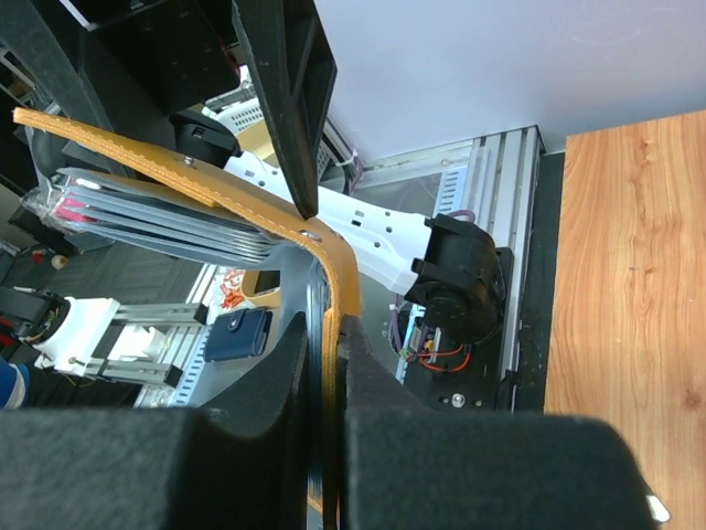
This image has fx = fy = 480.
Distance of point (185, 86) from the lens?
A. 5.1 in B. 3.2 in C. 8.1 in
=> C. 8.1 in
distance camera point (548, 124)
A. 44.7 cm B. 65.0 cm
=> B. 65.0 cm
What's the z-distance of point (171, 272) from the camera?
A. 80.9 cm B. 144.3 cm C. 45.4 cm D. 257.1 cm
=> D. 257.1 cm
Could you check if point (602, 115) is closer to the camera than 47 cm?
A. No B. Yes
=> A. No
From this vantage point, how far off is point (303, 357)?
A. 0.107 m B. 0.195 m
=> A. 0.107 m
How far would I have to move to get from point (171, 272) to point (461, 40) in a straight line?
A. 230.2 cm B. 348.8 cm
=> A. 230.2 cm
